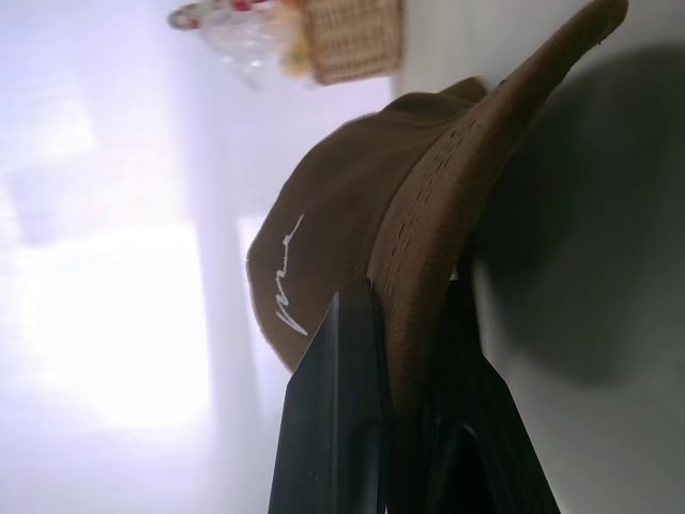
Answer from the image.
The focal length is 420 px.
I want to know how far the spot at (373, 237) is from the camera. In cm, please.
11.7
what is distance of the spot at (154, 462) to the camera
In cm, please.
81.8
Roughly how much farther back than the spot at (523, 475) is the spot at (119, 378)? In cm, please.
74.1
